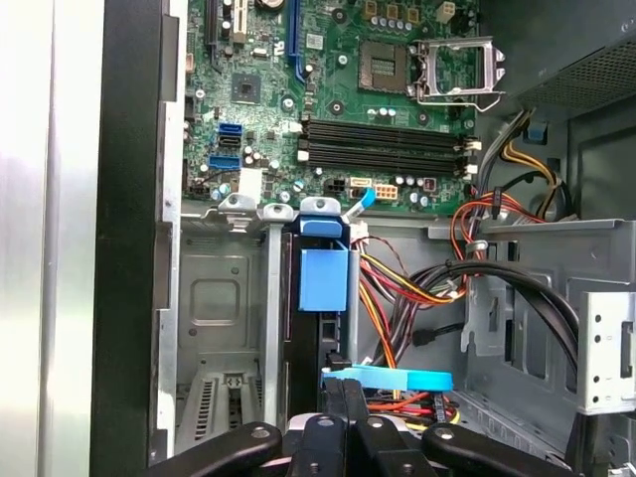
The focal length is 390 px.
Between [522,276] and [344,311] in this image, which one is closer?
[344,311]

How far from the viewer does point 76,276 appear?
288mm

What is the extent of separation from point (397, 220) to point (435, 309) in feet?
0.284

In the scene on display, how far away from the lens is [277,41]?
0.993 feet

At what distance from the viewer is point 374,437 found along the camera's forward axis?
0.337 ft

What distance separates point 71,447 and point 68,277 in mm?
126

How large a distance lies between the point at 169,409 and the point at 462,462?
10.2 centimetres

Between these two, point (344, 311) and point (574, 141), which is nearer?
point (344, 311)

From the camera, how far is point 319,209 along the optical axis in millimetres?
164

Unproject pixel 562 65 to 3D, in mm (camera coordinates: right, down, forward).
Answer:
(164, -120, 260)

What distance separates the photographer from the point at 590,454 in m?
0.201

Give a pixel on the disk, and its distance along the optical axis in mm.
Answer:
(320, 328), 171 mm

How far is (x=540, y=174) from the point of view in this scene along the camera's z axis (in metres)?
0.359

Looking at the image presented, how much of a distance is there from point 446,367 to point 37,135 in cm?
37.7

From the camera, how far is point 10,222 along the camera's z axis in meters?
0.279

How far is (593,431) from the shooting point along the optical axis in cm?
20.8

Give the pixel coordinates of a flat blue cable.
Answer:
(388, 380)

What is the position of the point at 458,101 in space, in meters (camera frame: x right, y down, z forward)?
(0.117, -0.118, 0.326)
